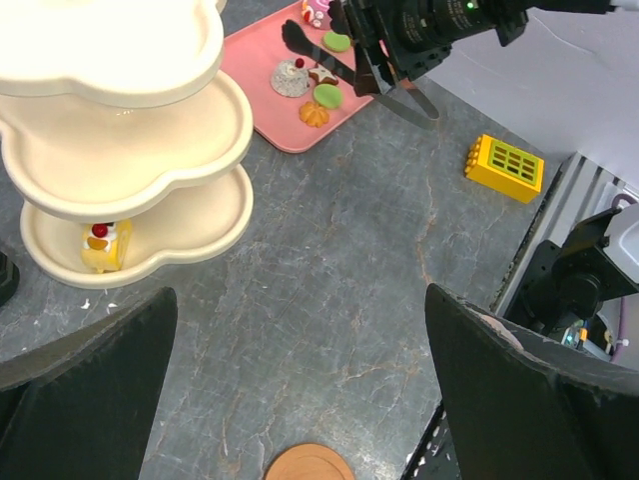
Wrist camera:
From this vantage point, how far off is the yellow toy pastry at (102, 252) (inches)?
16.3
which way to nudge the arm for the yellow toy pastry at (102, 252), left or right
left
